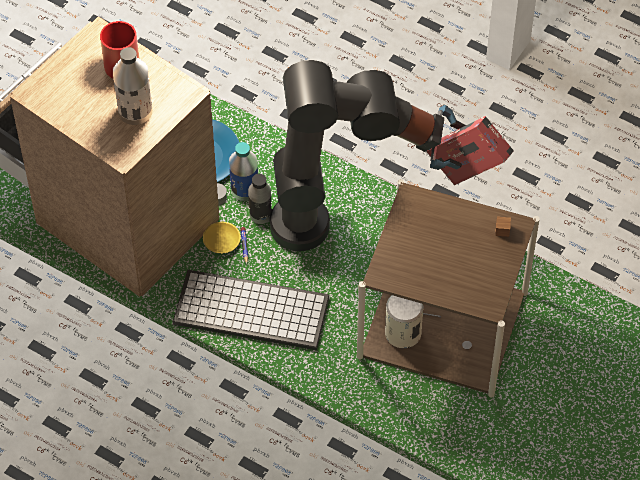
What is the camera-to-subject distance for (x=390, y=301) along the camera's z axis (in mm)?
4165

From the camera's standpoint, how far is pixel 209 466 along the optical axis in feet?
15.950

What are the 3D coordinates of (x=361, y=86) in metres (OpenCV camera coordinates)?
(0.081, -0.300, 4.084)

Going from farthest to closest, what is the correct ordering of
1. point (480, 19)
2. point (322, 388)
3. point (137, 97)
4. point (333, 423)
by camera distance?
point (480, 19) → point (333, 423) → point (322, 388) → point (137, 97)

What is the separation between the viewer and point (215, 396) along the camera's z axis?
496.2 centimetres

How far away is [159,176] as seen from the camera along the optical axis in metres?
4.065

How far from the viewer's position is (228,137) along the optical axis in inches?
177.62

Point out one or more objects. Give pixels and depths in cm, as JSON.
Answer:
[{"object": "bowl", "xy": [221, 237], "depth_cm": 438.5}, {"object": "cube", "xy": [503, 226], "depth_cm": 403.9}]

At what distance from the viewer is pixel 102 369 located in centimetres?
500.2

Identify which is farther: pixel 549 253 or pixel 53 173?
pixel 549 253

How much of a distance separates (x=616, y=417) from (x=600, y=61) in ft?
5.216

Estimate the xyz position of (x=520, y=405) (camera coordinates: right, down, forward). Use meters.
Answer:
(0.401, 0.331, 4.172)

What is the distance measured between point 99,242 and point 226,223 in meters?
0.290

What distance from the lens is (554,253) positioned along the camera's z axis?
518.1 cm

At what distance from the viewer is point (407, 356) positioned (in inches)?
166.24

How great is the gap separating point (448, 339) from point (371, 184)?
417mm

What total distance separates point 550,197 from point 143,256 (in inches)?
56.14

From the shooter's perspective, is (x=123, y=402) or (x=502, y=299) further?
(x=123, y=402)
